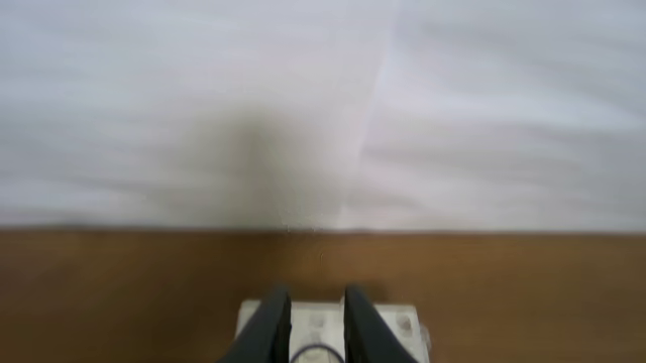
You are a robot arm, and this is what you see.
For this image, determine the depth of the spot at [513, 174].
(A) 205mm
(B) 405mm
B
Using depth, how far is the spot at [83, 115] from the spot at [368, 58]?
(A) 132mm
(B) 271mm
B
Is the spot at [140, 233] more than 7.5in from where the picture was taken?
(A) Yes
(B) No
A
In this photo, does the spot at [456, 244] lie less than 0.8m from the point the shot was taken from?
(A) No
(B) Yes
B
